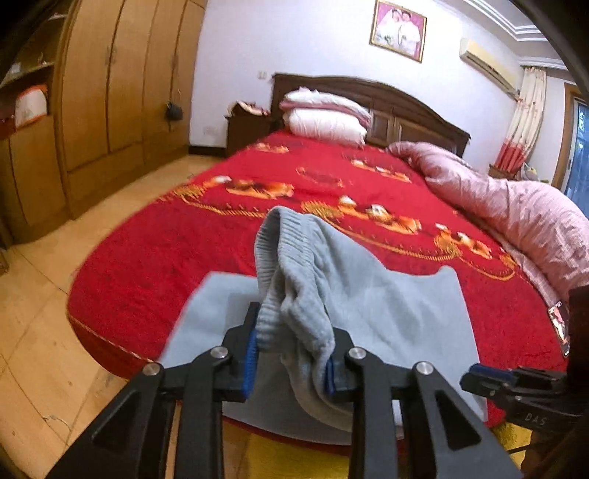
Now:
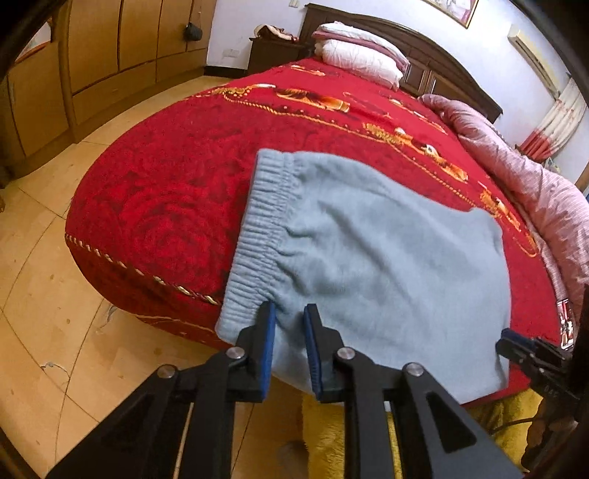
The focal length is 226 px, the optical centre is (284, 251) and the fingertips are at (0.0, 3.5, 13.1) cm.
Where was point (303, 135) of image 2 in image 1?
[236, 234]
